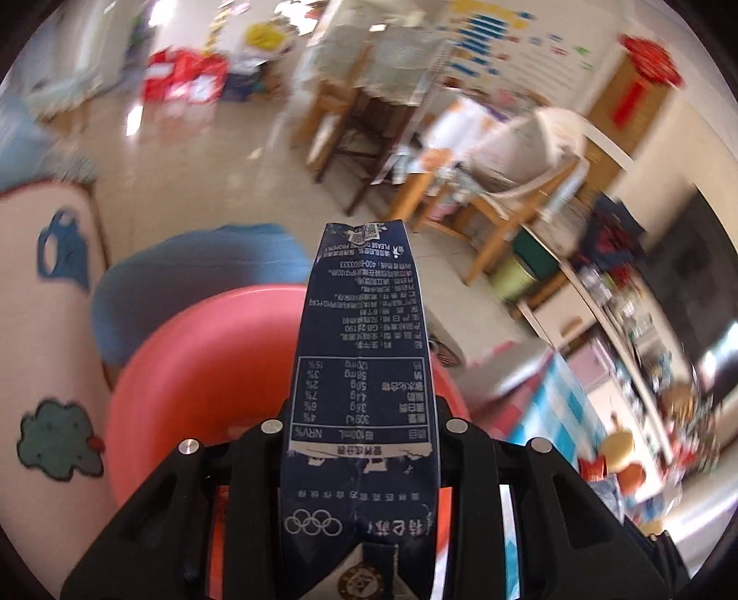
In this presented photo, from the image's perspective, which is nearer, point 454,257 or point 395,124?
point 395,124

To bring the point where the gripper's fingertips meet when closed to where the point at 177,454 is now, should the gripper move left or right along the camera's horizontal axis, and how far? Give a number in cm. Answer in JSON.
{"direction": "left", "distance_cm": 5.5}

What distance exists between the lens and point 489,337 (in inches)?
48.83

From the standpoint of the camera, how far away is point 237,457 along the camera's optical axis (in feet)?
0.210

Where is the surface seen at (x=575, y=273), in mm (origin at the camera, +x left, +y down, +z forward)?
(-1072, -139, 1143)

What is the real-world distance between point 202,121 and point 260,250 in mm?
2104

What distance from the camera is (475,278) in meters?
1.549

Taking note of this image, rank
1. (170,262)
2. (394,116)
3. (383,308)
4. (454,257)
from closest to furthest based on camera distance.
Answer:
(383,308) < (170,262) < (394,116) < (454,257)

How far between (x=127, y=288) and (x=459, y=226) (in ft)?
6.382

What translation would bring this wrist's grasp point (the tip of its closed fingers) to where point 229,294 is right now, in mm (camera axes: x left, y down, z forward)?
(88, -39, 40)

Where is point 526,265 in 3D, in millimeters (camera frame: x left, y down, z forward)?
(-906, -200, 1396)

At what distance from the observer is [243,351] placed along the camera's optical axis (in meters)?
0.194

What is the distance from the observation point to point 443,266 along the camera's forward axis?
4.747 feet

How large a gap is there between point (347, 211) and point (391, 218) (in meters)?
0.222

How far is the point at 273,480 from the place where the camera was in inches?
2.42

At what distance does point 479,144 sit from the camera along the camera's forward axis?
1021mm

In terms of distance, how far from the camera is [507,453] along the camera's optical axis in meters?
0.069

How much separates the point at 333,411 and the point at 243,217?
3.779 feet

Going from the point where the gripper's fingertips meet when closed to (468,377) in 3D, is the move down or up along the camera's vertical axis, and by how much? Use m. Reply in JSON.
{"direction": "down", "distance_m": 0.071}

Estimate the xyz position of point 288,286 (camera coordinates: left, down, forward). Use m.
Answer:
(0.054, -0.010, 0.197)

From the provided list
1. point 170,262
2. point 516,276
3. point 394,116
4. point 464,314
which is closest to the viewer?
point 170,262

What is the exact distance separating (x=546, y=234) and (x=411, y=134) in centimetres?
92.8

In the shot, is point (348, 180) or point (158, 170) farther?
point (348, 180)

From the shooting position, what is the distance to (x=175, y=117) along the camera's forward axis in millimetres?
1429

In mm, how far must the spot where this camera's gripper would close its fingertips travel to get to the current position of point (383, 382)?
53

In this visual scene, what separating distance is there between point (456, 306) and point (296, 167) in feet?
3.881

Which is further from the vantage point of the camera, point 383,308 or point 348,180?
point 348,180
